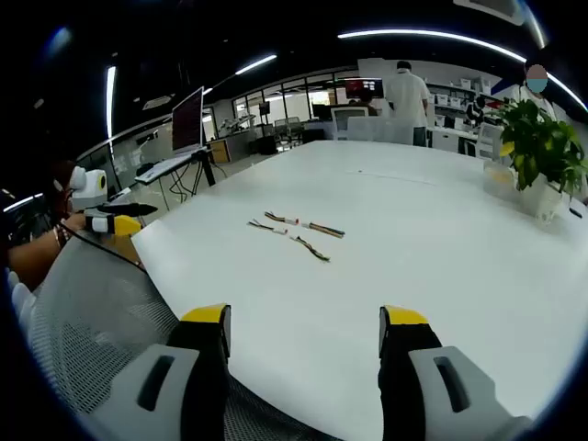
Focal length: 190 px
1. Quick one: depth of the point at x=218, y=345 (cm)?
6.7 cm.
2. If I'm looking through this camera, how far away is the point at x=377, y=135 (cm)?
It's 106.0 cm away.
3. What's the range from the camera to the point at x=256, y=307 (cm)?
The camera is 21.8 cm from the point at x=256, y=307.
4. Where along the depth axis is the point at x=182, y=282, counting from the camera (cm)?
Estimated at 26.4 cm.
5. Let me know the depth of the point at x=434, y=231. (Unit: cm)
About 28.3 cm.
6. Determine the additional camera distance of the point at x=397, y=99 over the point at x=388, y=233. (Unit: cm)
Around 161.9 cm, I think.
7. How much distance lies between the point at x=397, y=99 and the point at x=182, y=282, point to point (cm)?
Around 279.3 cm.
